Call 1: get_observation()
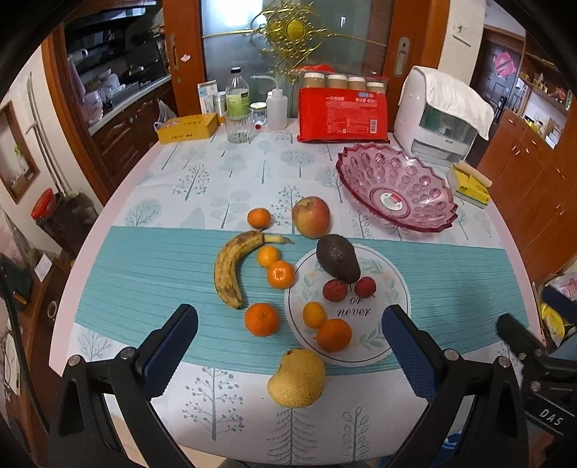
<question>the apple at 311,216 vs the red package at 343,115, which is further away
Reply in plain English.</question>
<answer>Between the apple at 311,216 and the red package at 343,115, the more distant from the lens is the red package.</answer>
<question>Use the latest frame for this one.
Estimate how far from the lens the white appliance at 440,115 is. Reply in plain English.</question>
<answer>By my estimate, the white appliance at 440,115 is 43.9 centimeters from the camera.</answer>
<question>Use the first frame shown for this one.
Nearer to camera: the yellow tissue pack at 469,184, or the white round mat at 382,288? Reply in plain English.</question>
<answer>In the depth comparison of the yellow tissue pack at 469,184 and the white round mat at 382,288, the closer one is the white round mat.</answer>
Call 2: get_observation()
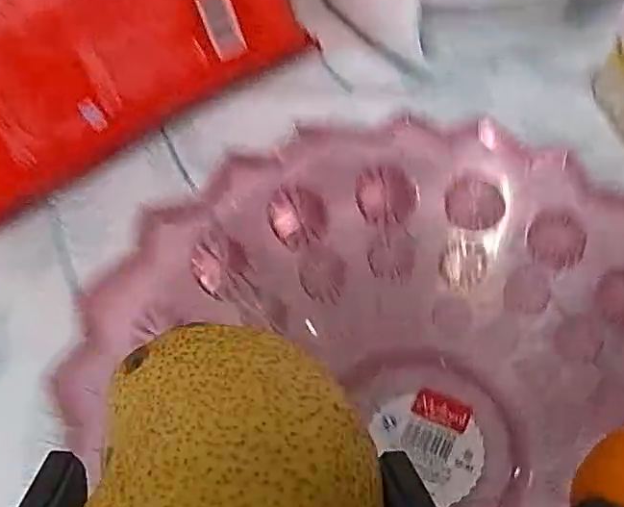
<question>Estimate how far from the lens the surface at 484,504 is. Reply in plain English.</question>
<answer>The surface at 484,504 sits 22.3 centimeters from the camera.</answer>
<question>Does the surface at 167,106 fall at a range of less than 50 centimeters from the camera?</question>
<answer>Yes</answer>
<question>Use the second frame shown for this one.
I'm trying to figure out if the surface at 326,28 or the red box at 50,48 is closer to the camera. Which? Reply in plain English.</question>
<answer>In the depth comparison of the surface at 326,28 and the red box at 50,48, the closer one is the red box at 50,48.</answer>
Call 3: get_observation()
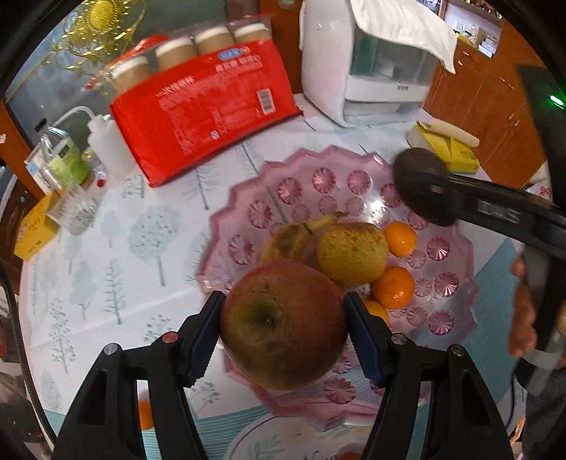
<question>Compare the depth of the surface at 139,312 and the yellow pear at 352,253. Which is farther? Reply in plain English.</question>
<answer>Comparing the yellow pear at 352,253 and the surface at 139,312, the more distant object is the surface at 139,312.</answer>
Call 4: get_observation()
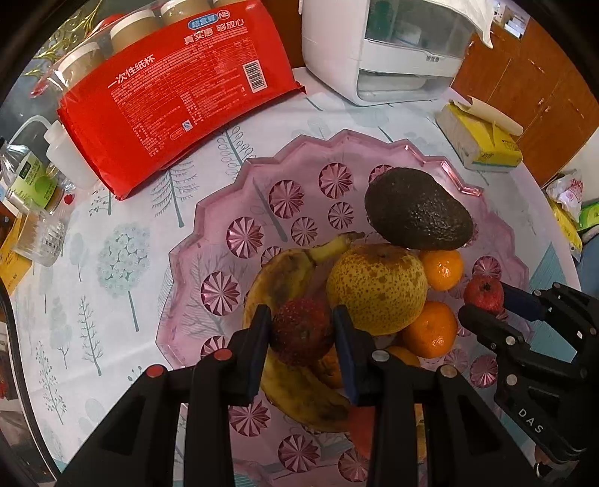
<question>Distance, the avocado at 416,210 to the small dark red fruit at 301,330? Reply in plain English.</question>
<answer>Going straight from the avocado at 416,210 to the small dark red fruit at 301,330 covers 9.9 centimeters.</answer>
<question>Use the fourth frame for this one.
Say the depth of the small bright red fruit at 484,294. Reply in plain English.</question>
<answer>Looking through the camera, the small bright red fruit at 484,294 is about 11.7 centimeters away.</answer>
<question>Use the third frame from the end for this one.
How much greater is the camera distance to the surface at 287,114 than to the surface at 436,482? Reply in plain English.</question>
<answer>The surface at 287,114 is more remote from the camera than the surface at 436,482 by 15.5 centimeters.</answer>
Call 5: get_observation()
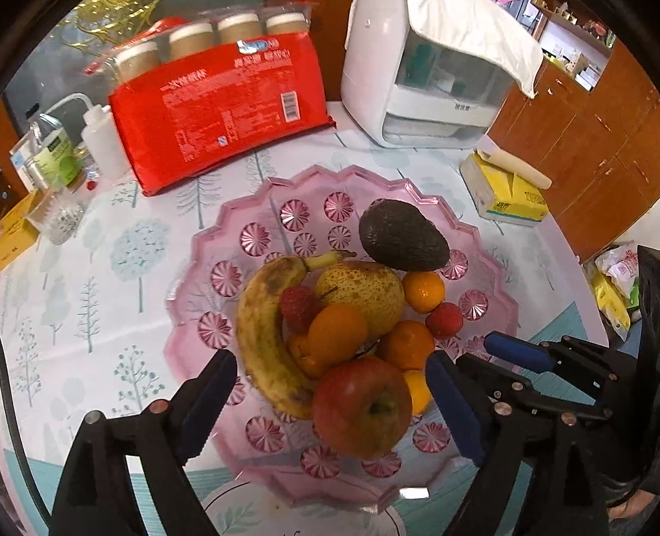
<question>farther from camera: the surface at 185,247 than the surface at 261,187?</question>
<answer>Yes</answer>
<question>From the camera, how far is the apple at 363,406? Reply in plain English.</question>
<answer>The scene depth at the apple at 363,406 is 12.8 centimeters.</answer>
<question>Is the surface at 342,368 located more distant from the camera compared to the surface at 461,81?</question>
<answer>No</answer>
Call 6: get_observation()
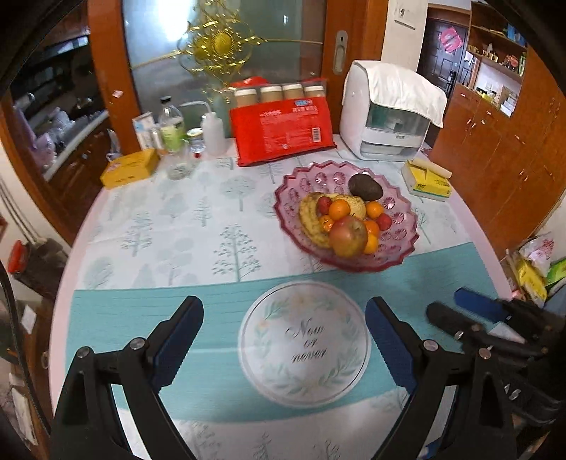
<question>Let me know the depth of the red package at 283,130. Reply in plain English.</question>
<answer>The red package at 283,130 has a depth from the camera of 50.7 centimeters.</answer>
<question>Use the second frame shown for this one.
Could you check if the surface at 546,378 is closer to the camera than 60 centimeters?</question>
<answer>Yes</answer>
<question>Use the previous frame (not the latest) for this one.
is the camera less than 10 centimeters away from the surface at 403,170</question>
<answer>No</answer>
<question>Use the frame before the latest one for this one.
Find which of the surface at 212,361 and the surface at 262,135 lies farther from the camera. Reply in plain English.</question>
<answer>Of the surface at 212,361 and the surface at 262,135, the one with the larger depth is the surface at 262,135.</answer>
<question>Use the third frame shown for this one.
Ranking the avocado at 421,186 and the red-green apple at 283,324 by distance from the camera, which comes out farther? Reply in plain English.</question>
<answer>From the camera's viewpoint, the farther of the avocado at 421,186 and the red-green apple at 283,324 is the avocado.</answer>
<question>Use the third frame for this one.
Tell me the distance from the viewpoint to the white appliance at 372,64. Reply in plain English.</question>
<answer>The range from the camera to the white appliance at 372,64 is 23.6 centimeters.</answer>
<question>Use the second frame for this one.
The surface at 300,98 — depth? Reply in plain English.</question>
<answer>Measured from the camera, the surface at 300,98 is 39.3 centimeters away.</answer>
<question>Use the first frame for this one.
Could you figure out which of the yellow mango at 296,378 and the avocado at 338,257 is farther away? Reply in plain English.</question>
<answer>When the yellow mango at 296,378 and the avocado at 338,257 are compared by camera distance, the farther is the avocado.</answer>
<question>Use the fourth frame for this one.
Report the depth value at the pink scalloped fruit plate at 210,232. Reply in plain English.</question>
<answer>The pink scalloped fruit plate at 210,232 has a depth from the camera of 14.2 centimeters.</answer>
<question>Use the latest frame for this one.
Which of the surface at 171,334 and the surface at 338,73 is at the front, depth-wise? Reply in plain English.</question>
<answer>In the comparison between the surface at 171,334 and the surface at 338,73, the closer to the camera is the surface at 171,334.</answer>
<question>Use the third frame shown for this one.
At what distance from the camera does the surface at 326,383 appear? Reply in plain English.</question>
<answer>The depth of the surface at 326,383 is 14.9 centimeters.</answer>
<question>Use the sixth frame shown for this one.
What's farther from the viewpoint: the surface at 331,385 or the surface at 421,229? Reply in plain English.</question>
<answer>Out of the surface at 331,385 and the surface at 421,229, the one further from the camera is the surface at 421,229.</answer>
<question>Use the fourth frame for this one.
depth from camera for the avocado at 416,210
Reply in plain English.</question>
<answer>Looking through the camera, the avocado at 416,210 is about 12.9 centimeters away.</answer>
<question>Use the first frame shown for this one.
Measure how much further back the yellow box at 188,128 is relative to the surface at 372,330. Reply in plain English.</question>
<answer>The distance from the camera to the yellow box at 188,128 minus the distance to the surface at 372,330 comes out to 26.6 centimeters.</answer>
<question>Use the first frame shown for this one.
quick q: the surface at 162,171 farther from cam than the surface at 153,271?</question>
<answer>Yes</answer>
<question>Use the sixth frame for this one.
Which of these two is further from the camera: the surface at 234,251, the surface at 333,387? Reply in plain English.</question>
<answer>Seen from the camera, of the surface at 234,251 and the surface at 333,387 the further one is the surface at 234,251.</answer>
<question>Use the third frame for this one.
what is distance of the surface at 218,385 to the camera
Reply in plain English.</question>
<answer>Looking through the camera, the surface at 218,385 is about 18.2 centimeters away.</answer>
